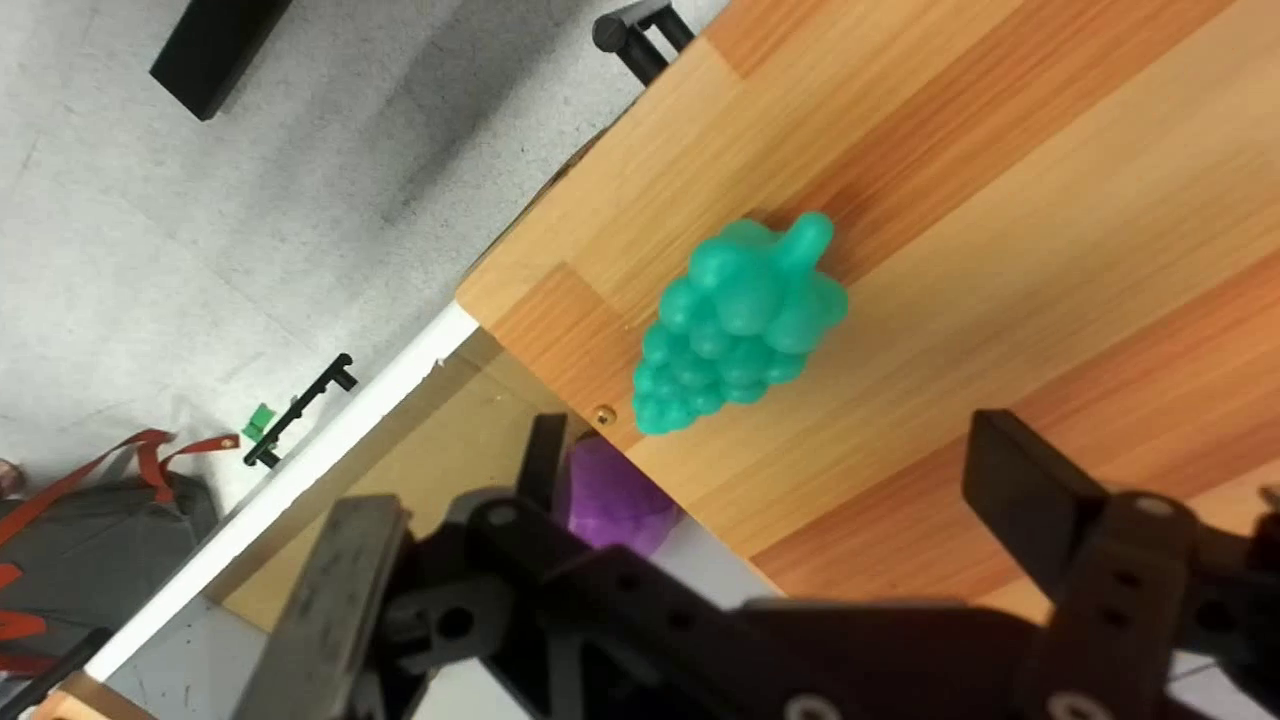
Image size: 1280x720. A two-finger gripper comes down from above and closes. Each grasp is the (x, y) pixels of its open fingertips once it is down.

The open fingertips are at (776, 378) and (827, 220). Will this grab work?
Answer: No

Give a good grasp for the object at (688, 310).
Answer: [[630, 268], [822, 380]]

